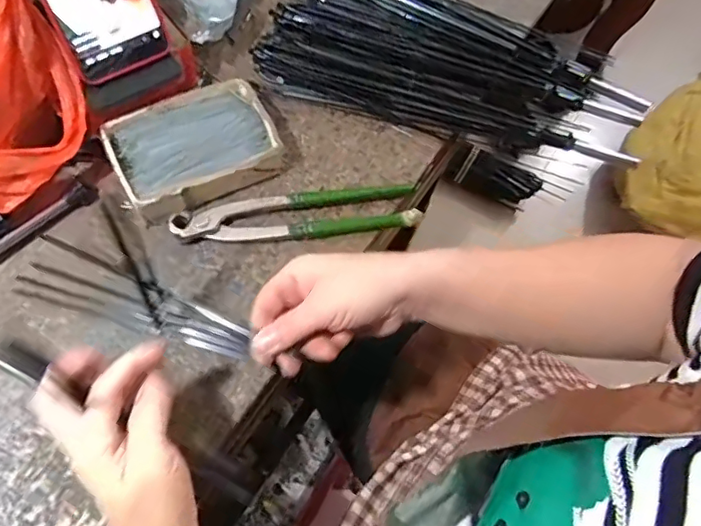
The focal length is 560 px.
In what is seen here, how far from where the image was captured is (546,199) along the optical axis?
1416 millimetres

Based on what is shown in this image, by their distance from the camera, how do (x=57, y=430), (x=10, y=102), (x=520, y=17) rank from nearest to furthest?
(x=57, y=430) < (x=10, y=102) < (x=520, y=17)

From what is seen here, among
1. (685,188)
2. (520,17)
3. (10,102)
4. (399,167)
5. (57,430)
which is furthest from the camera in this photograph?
(685,188)

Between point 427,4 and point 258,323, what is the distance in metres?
0.37

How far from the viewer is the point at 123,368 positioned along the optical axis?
312mm

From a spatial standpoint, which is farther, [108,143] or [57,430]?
[108,143]

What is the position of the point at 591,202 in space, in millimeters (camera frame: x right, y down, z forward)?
(552, -142, 1361)

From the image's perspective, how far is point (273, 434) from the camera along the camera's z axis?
43.62 inches

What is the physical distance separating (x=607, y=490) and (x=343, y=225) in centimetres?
26.9

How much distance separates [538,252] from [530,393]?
18.4 cm

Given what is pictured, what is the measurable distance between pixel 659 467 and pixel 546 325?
0.549 ft

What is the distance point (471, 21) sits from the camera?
0.55 meters

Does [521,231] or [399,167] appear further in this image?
[521,231]

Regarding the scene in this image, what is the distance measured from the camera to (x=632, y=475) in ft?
0.79

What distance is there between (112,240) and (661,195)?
1257 millimetres

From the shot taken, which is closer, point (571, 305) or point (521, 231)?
point (571, 305)

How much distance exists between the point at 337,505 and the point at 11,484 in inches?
31.63

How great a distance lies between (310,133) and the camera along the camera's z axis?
50.1 cm

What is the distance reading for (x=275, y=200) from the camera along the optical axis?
1.484ft

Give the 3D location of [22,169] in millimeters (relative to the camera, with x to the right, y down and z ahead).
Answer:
(-242, -69, 389)

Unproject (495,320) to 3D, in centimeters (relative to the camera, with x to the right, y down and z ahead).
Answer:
(9.7, 3.9, 39.5)

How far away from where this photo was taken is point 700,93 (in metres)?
1.42

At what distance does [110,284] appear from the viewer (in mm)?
412
